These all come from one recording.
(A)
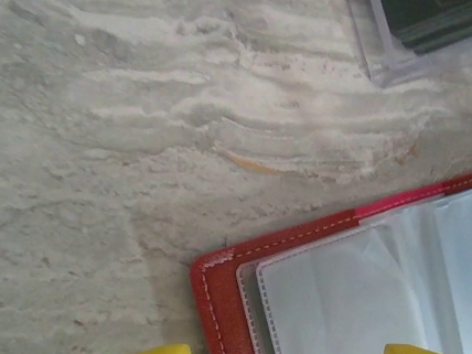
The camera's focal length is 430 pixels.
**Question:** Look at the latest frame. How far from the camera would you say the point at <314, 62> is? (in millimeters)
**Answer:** 146

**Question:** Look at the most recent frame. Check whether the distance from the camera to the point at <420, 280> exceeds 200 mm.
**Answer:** No

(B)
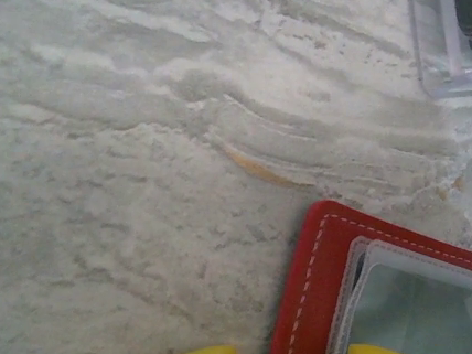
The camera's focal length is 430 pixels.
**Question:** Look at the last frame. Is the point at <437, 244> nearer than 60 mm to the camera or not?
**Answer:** No

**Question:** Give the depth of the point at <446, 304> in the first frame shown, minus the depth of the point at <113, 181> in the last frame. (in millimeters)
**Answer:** 61

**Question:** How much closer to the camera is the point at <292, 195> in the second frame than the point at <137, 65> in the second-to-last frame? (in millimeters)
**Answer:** 27

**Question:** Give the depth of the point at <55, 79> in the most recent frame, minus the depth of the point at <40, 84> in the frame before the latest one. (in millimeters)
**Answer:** -36

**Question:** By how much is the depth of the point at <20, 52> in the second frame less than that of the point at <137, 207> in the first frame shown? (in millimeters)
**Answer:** 43

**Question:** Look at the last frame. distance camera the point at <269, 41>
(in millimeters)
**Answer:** 99

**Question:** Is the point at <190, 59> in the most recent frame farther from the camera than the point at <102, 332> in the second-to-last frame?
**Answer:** No

